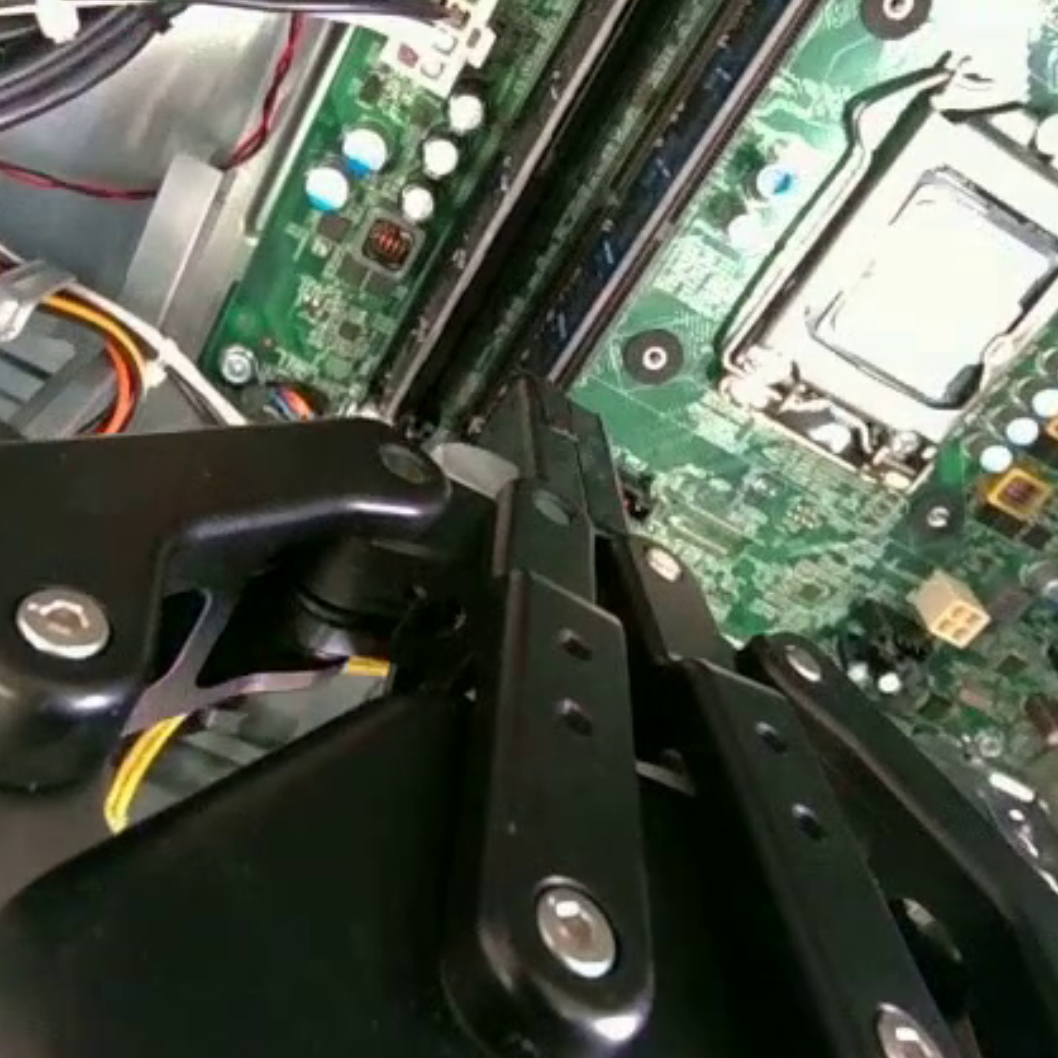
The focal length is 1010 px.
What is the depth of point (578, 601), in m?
0.10
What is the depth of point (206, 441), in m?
0.10
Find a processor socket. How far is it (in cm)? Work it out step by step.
Position in the image: (945, 236)
Opposite edges: (822, 451), (1020, 112)
Size in pixels = sqrt((1020 - 822)^2 + (451 - 112)^2) = 393 px
True size ≈ 7.2 cm
Distance from the camera = focal length * true size / size in pixels = 1010 * 7.2 / 393 = 18.5 cm
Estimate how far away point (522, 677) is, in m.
0.09
